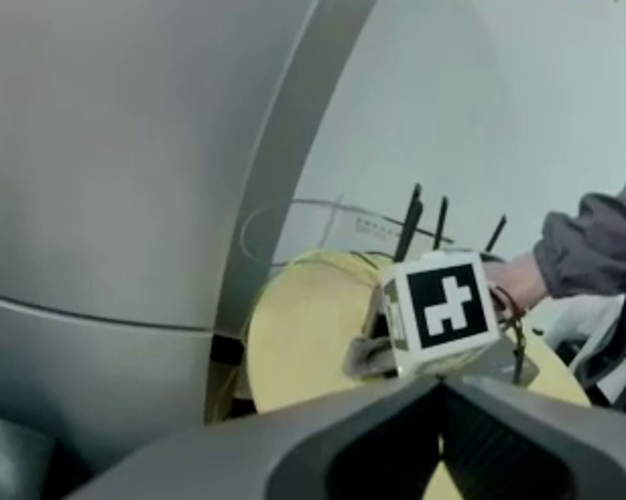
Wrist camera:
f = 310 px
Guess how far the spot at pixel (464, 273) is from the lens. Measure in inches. 7.6
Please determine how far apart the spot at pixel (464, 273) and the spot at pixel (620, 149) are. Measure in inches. 34.5
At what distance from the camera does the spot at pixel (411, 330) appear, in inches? 7.3
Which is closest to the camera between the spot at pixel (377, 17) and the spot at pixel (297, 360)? spot at pixel (297, 360)
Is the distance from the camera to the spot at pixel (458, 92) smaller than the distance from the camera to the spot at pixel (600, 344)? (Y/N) Y
